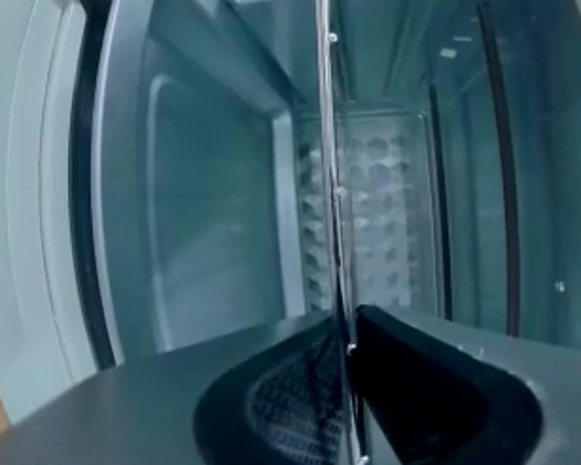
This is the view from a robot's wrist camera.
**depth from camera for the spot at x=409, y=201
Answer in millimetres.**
I'd estimate 298 millimetres.

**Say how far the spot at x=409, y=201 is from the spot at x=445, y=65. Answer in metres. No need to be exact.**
Roughly 0.16 metres in a straight line.

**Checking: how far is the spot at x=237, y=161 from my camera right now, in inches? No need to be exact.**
Roughly 7 inches from the viewpoint.

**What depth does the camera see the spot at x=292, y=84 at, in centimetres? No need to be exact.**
I'd say 22 centimetres.

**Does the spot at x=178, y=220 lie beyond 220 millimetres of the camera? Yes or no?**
No

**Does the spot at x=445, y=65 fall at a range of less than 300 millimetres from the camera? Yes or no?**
Yes

